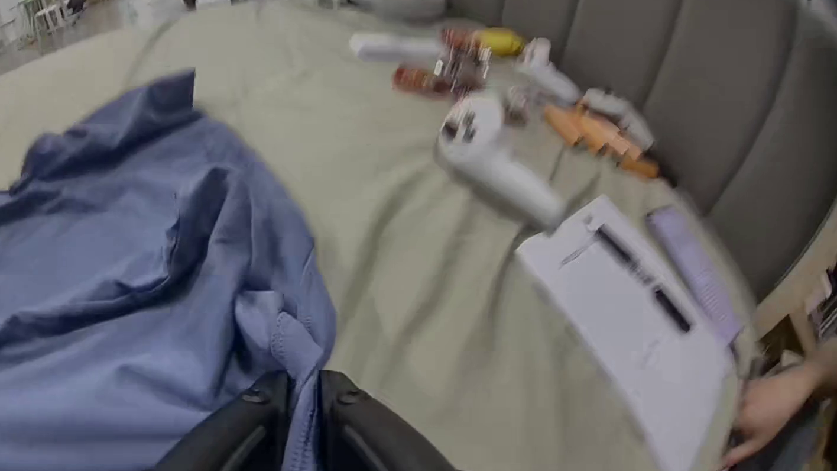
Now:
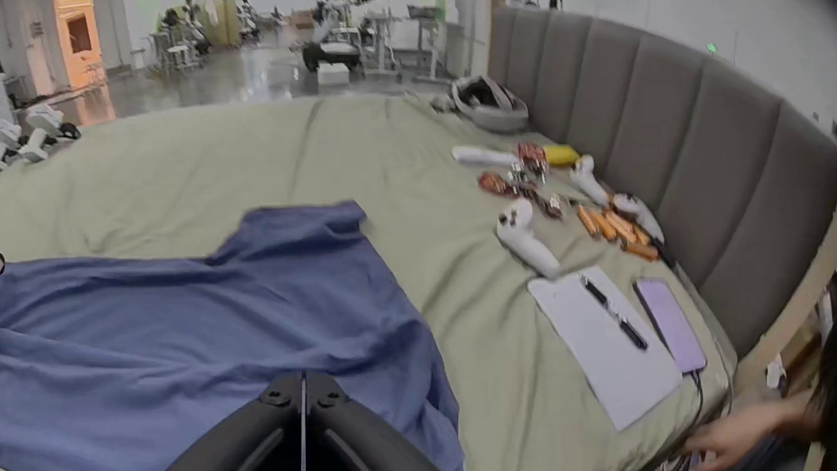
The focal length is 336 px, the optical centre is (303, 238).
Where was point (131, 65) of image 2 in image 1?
[3, 41]
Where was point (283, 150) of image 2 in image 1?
[105, 86]
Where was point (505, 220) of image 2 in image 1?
[455, 132]
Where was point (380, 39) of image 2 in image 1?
out of view
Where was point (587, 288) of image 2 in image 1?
[599, 239]
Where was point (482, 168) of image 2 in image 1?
[395, 61]
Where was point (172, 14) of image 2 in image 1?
out of view
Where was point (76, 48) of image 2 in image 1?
out of view
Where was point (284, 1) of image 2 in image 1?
out of view
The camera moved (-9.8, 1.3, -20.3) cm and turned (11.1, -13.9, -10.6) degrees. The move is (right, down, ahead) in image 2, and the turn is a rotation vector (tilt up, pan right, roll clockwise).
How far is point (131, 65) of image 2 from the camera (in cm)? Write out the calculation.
Same point in image 1: (3, 41)
Lens distortion: too large to triangulate
Depth by eye: about 584.8 cm
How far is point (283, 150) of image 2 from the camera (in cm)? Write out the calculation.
Same point in image 1: (105, 86)
Lens distortion: too large to triangulate
Depth by eye: about 69.0 cm
